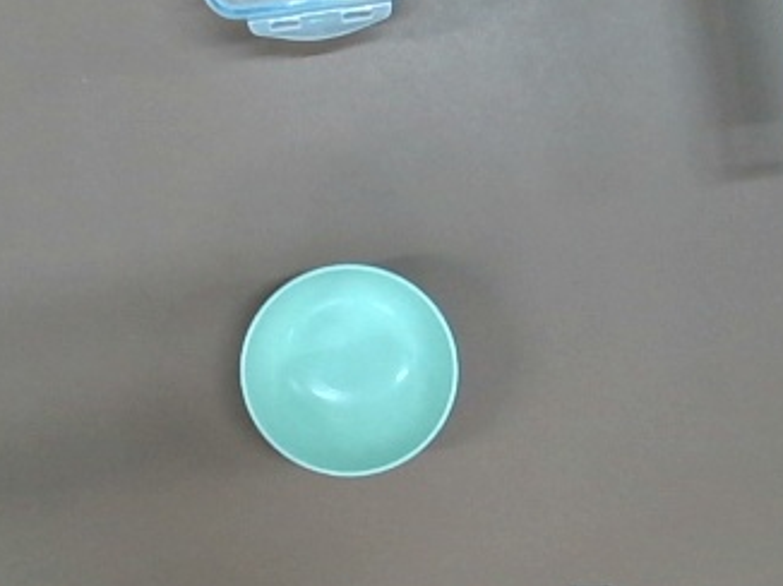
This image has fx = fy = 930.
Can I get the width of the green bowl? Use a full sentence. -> The span of the green bowl from edge to edge is 0.137 m.
